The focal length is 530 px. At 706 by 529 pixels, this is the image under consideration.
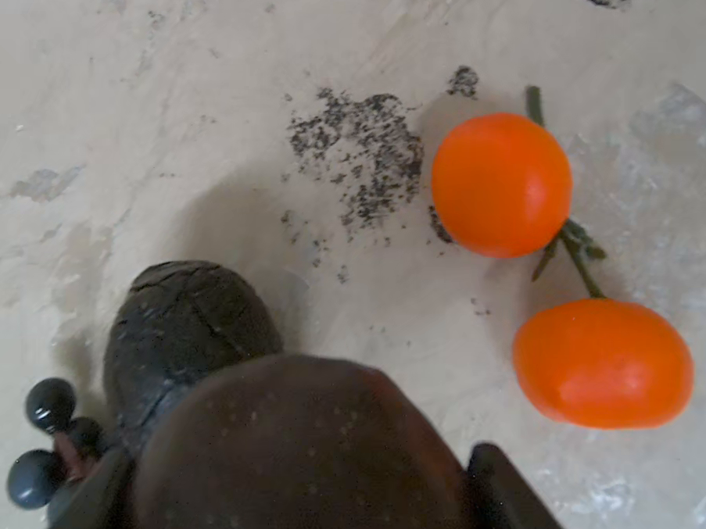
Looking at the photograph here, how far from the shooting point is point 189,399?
3.51 inches

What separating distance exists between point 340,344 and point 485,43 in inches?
4.72

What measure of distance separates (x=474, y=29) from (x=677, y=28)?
0.220 feet

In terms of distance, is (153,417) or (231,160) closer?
(153,417)

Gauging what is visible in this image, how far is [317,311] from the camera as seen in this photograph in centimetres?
20.4

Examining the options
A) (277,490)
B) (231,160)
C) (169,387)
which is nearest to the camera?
(277,490)

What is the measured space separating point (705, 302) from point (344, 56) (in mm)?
147

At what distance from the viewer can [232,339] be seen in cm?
16.2

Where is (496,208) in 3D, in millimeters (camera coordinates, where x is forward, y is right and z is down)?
(162, 41, -17)

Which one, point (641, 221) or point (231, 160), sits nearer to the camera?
point (641, 221)

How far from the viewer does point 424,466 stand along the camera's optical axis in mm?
83

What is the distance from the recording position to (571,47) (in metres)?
0.194

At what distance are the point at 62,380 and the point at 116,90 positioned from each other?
0.399 ft

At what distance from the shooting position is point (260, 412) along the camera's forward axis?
8.3cm

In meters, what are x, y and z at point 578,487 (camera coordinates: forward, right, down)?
(0.186, 0.069, 0.063)

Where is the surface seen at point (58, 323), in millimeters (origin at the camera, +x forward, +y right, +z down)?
(225, -131, 24)

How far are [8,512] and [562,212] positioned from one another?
242 mm

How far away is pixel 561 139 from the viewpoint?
192 millimetres

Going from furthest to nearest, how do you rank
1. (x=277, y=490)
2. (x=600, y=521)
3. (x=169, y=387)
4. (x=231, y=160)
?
(x=231, y=160), (x=600, y=521), (x=169, y=387), (x=277, y=490)

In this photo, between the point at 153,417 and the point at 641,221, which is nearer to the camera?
the point at 153,417

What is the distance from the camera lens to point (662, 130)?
0.187m

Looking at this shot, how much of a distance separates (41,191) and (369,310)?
0.164 meters

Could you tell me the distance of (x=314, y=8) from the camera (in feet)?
0.702
